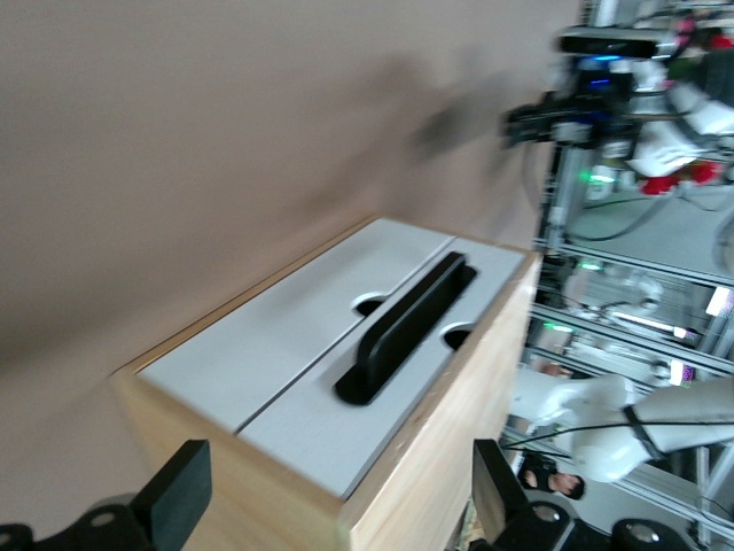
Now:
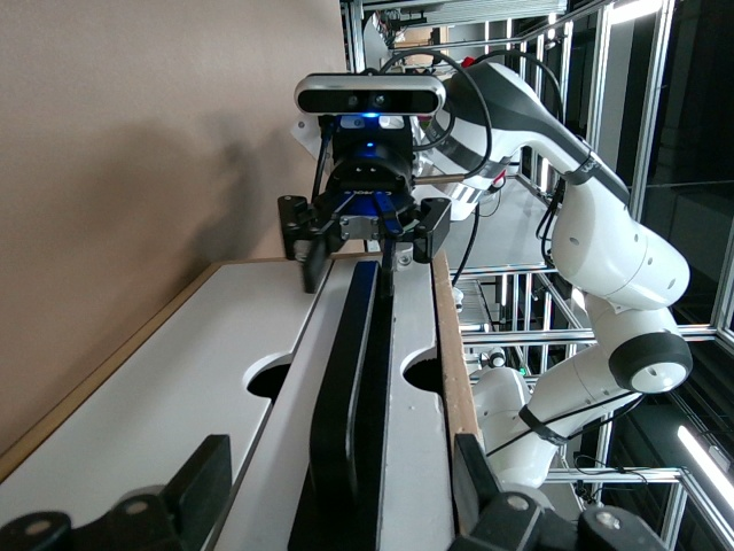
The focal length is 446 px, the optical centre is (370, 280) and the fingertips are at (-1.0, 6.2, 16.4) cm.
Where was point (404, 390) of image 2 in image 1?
[436, 342]
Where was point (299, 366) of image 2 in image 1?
[388, 305]
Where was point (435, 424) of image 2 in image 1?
[439, 363]
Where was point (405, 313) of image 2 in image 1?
[472, 296]
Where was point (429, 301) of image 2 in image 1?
[492, 292]
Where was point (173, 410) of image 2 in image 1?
[312, 306]
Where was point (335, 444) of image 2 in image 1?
[368, 348]
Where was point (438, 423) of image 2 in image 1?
[442, 363]
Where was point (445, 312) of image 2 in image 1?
[498, 303]
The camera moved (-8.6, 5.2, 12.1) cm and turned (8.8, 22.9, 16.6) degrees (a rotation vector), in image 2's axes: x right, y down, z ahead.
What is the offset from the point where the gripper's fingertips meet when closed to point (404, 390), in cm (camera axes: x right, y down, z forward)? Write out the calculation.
Same point in image 1: (436, 342)
Lens distortion: small
Without the rotation = (436, 342) rotated by (-8.8, -22.9, -16.6) degrees = (283, 419)
Disparity in x = 283 - 404 = -121 px
Pixels from centre = 283 - 370 = -87 px
Depth = (focal length * move right - pixels from centre * move ahead) / disparity = (446 * (-8.6) - (-87) * 12.1) / (-121) = (-3835.6 - (-1052.7)) / (-121) = -2782.9 / (-121) = 23.0 cm
Right of the camera = (x - centre x) * depth / focal length = (404 - 370) * 23.0 / 446 = 1.8 cm
Down from the camera = (y - centre y) * depth / focal length = (390 - 280) * 23.0 / 446 = 5.7 cm
From the fingertips = (right, down, depth) - fingertips = (1.8, 5.7, 23.0) - (-1.0, 6.2, 16.4) = (2.8, -0.5, 6.6) cm
Is that point where the fingertips would close? no
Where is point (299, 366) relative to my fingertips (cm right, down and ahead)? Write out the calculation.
Same point in image 1: (388, 305)
Lens distortion: small
Without the rotation = (388, 305) rotated by (-8.8, -22.9, -16.6) degrees = (221, 399)
Disparity in x = 221 - 299 = -78 px
Pixels from centre = 221 - 370 = -149 px
Depth = (focal length * move right - pixels from centre * move ahead) / disparity = (446 * (-8.6) - (-149) * 12.1) / (-78) = (-3835.6 - (-1802.9)) / (-78) = -2032.7 / (-78) = 26.1 cm
Right of the camera = (x - centre x) * depth / focal length = (299 - 370) * 26.1 / 446 = -4.2 cm
Down from the camera = (y - centre y) * depth / focal length = (366 - 280) * 26.1 / 446 = 5.0 cm
From the fingertips = (right, down, depth) - fingertips = (-4.2, 5.0, 26.1) - (-1.0, 6.2, 16.4) = (-3.2, -1.2, 9.7) cm
Is that point where the fingertips would close? no
